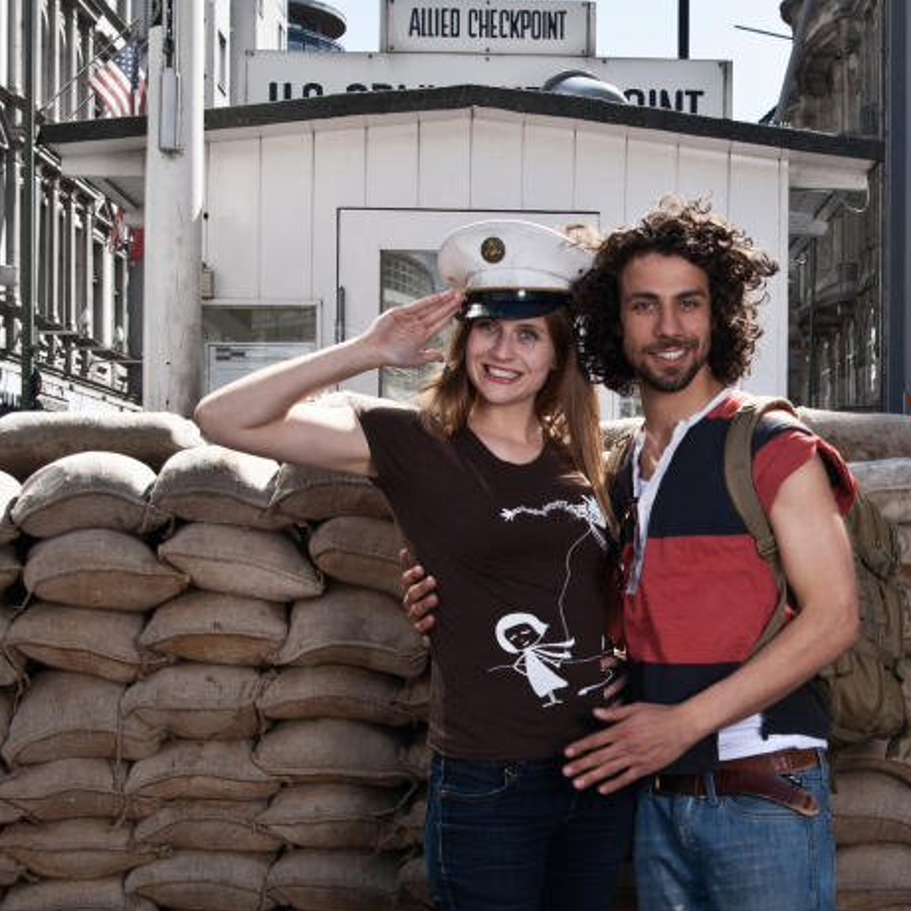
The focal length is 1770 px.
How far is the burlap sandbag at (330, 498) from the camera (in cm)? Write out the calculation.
Edge pixels: (270, 494), (391, 513)
Actual span ≈ 26.5 cm
Span in pixels = √((391 - 270)² + (513 - 494)²) = 122 px
Distance = focal length · actual span / span in pixels = 1770 · 26.5 / 122 = 384.5 cm
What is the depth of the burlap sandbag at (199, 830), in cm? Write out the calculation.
Edge pixels: (134, 838), (281, 842)
Actual span ≈ 31.2 cm
Span in pixels = √((281 - 134)² + (842 - 838)²) = 147 px
Distance = focal length · actual span / span in pixels = 1770 · 31.2 / 147 = 375.7 cm
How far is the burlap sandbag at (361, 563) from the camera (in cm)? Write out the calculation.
Edge pixels: (308, 545), (403, 545)
Actual span ≈ 20.6 cm
Span in pixels = 403 - 308 = 95 px
Distance = focal length · actual span / span in pixels = 1770 · 20.6 / 95 = 383.8 cm
